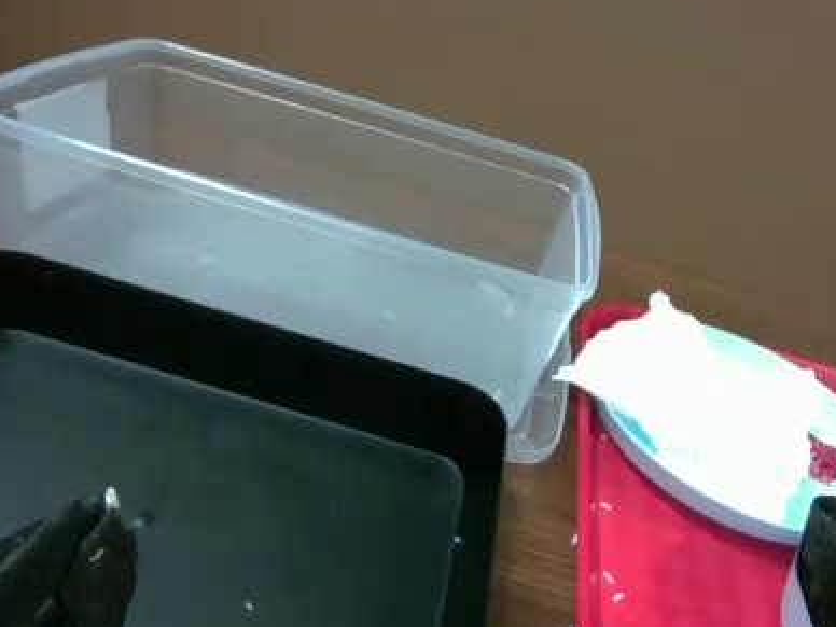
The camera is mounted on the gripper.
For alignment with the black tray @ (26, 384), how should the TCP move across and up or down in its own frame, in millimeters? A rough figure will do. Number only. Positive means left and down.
+201, +108
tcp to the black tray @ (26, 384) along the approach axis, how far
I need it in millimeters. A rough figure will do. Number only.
194
